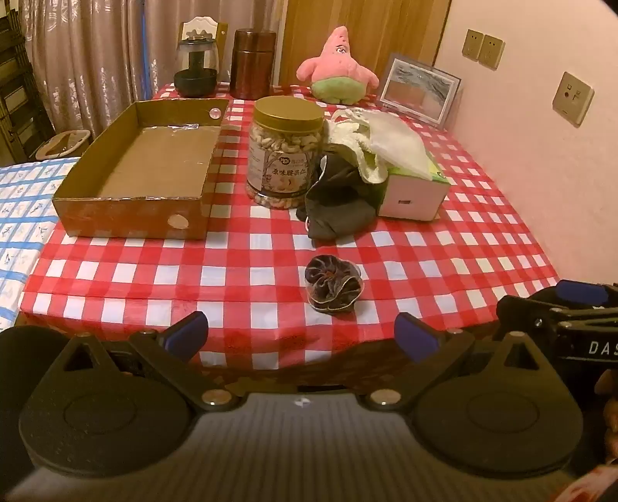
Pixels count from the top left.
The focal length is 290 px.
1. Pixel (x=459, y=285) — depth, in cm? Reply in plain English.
Pixel (x=459, y=285) is at a depth of 33.4 cm.
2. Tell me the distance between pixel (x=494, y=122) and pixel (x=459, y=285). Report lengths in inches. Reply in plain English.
The distance from pixel (x=494, y=122) to pixel (x=459, y=285) is 19.1 in.
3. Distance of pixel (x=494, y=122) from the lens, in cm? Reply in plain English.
From where the picture was taken, pixel (x=494, y=122) is about 54.0 cm away.
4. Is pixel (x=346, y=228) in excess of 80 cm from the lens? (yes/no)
no
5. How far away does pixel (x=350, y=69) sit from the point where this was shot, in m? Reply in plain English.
Pixel (x=350, y=69) is at a depth of 0.648 m.
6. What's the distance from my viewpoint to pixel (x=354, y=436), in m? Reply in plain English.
Measured from the camera, pixel (x=354, y=436) is 0.048 m away.
